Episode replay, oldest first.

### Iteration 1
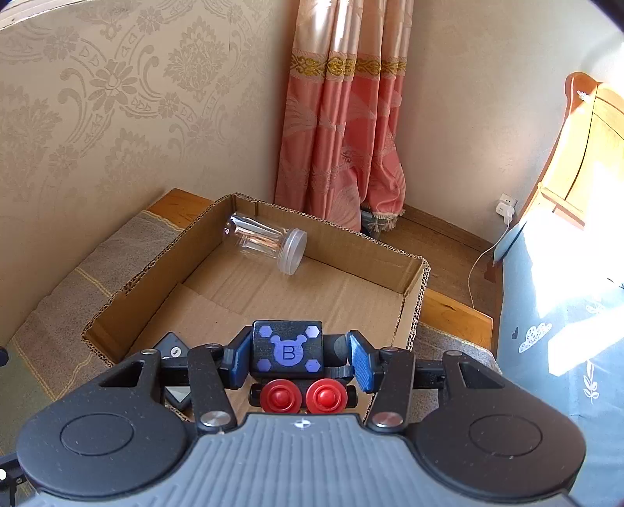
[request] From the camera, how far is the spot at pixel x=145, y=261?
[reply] Approx. 13.5 inches
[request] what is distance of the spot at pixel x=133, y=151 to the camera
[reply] Approx. 14.6 inches
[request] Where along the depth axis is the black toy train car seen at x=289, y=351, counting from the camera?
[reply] Approx. 4.8 inches
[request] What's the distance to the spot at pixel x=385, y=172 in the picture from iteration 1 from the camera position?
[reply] Approx. 39.1 inches

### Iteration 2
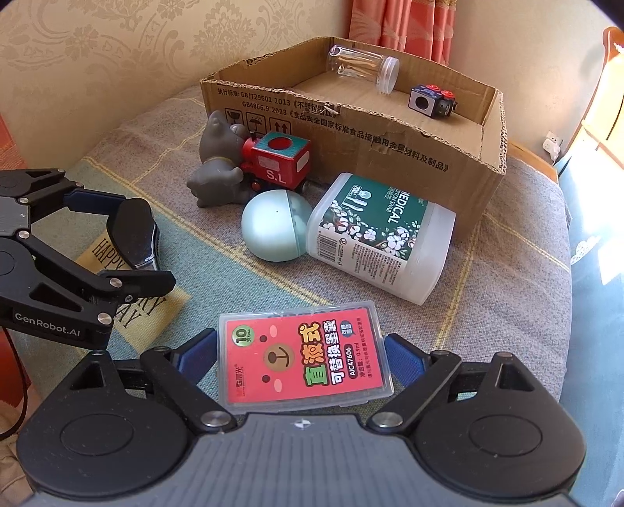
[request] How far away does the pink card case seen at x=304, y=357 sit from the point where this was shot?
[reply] Approx. 5.0 inches
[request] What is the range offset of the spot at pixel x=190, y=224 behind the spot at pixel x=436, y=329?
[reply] Approx. 1.8 inches
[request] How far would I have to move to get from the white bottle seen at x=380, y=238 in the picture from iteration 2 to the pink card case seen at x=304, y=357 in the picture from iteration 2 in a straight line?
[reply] Approx. 3.0 inches
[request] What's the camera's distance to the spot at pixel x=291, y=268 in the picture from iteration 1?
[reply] Approx. 12.7 inches
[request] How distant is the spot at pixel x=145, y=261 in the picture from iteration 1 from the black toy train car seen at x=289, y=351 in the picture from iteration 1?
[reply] Approx. 11.8 inches
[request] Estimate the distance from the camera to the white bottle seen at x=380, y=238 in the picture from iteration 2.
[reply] Approx. 6.1 inches
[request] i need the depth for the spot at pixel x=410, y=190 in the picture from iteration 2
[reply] Approx. 7.4 inches
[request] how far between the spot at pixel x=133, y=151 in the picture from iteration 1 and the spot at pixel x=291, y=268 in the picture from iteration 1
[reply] Approx. 12.3 inches
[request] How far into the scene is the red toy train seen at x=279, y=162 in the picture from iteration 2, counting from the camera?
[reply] Approx. 7.5 inches
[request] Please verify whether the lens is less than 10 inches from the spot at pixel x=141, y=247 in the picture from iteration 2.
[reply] Yes
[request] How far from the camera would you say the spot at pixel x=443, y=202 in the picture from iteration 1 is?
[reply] Approx. 48.2 inches
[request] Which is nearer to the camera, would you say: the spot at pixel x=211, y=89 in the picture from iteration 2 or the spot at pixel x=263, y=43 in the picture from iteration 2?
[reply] The spot at pixel x=211, y=89 in the picture from iteration 2
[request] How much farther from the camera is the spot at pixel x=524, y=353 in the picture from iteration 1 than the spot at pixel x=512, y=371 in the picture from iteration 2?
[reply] 20.7 inches
